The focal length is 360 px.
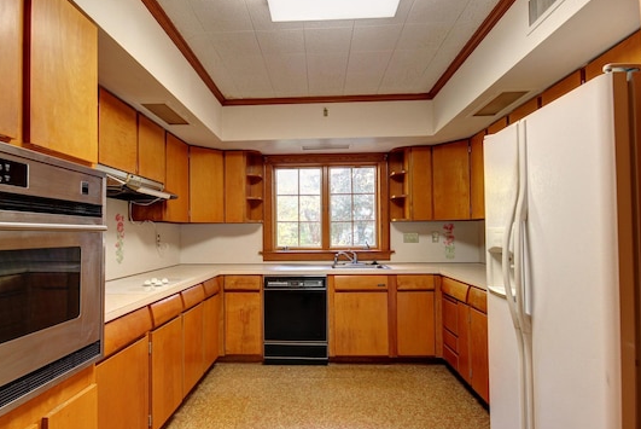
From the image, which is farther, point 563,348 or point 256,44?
point 256,44

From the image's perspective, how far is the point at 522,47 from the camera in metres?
1.85

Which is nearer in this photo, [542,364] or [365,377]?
[542,364]

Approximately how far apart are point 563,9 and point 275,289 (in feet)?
8.98

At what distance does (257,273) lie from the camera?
3.29 metres

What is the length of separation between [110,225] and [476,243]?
11.4 feet

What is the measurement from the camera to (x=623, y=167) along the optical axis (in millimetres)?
1039

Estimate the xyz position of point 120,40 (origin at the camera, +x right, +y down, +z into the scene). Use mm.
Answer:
(-899, -778, 1539)

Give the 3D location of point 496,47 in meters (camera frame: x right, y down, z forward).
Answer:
(1.01, -0.96, 2.11)

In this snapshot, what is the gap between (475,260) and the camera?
3910 mm

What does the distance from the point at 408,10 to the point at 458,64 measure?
0.82m

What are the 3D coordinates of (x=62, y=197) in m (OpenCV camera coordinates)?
(-0.79, -0.05, 1.04)

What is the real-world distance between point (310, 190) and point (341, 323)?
4.86 ft

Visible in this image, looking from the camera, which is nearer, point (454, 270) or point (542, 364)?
point (542, 364)

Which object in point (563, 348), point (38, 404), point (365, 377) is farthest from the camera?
point (365, 377)

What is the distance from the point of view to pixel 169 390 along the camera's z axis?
6.98ft

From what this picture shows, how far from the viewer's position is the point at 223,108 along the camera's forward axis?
325 centimetres

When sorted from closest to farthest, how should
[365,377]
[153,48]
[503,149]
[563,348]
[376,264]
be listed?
[563,348] → [503,149] → [153,48] → [365,377] → [376,264]

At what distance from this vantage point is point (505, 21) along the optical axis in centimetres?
200

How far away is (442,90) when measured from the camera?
3.02m

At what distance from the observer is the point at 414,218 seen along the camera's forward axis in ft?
11.7

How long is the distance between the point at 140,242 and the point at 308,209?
1.77 meters

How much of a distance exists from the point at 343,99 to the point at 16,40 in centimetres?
259
